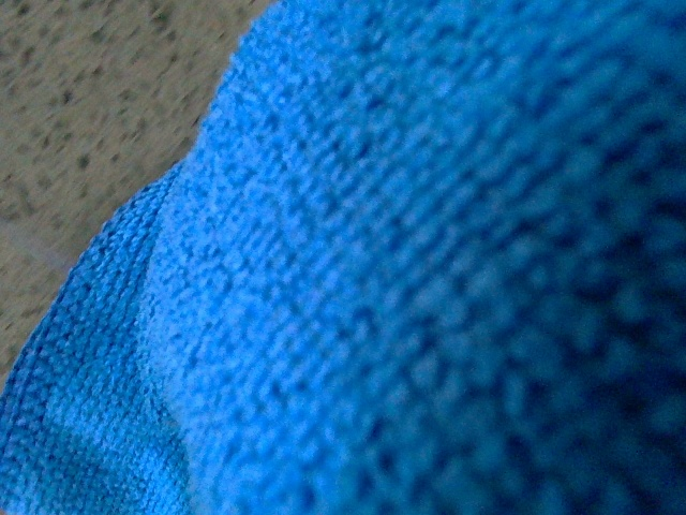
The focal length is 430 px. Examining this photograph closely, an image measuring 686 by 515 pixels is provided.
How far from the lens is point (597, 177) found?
0.214 ft

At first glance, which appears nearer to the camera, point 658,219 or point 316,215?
point 658,219

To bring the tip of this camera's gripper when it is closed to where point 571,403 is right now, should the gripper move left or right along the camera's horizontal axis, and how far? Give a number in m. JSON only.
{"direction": "right", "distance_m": 0.026}

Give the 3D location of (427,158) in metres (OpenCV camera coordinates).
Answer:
(0.015, -0.019, 0.076)

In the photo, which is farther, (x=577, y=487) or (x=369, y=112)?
(x=369, y=112)

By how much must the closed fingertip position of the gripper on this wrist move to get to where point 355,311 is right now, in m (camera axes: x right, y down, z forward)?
(-0.006, -0.014, -0.025)

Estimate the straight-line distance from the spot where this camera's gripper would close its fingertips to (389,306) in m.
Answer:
0.03

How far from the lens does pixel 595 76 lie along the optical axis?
65mm

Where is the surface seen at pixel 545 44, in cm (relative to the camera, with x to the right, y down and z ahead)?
(3.2, -3.5, 6.8)

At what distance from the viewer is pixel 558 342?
0.209 ft

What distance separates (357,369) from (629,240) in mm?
46

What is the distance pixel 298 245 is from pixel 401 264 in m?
0.02

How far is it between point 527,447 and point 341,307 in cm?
3.7

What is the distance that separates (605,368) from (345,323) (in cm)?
4.1

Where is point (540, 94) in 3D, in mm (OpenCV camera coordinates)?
(32, -27, 69)

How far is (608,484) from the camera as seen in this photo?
0.06 m

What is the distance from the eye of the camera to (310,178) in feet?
0.28

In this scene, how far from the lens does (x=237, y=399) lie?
0.273ft

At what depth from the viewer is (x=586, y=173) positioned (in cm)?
6.6

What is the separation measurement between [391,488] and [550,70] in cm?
6.6

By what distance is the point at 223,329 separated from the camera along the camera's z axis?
88 millimetres

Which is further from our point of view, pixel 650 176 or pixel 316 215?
pixel 316 215

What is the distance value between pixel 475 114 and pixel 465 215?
0.057 feet

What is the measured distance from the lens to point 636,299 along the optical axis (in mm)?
62
